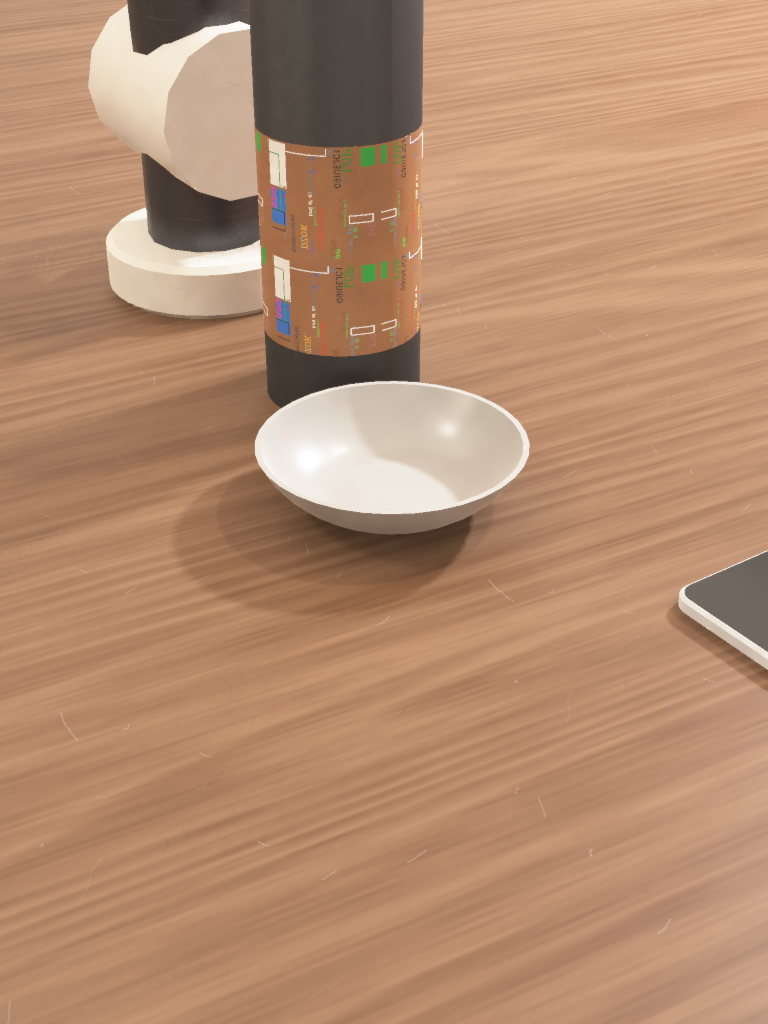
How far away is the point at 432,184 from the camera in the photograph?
1.172 meters

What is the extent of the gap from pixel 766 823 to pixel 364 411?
331 mm

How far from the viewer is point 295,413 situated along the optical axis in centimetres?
78.8

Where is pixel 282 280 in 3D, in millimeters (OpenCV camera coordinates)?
(-54, -123, 810)

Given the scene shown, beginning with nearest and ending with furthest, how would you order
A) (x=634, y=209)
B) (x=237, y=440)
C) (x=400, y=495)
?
(x=400, y=495) → (x=237, y=440) → (x=634, y=209)

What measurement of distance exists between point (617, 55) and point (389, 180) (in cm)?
79.7

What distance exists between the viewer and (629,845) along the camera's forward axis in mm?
558

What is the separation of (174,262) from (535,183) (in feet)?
1.146

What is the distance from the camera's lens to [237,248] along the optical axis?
967 mm

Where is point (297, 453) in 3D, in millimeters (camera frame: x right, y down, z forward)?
(-44, -30, 780)

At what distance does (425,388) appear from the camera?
0.806 metres

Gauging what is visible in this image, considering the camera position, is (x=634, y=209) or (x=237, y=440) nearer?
(x=237, y=440)

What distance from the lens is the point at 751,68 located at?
4.753ft

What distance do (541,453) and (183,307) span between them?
10.67 inches

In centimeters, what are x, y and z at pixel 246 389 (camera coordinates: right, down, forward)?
(-7.9, -7.0, 87.5)

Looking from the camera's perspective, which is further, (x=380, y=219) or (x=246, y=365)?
(x=246, y=365)

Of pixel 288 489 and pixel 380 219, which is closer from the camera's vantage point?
pixel 288 489

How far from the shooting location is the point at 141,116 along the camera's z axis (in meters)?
0.907

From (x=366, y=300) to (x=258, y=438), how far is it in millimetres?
104

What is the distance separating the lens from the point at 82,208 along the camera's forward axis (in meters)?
1.130

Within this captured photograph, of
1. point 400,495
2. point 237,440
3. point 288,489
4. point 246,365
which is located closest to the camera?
point 288,489

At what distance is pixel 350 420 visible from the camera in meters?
0.804

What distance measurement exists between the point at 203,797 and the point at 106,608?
13.8 cm
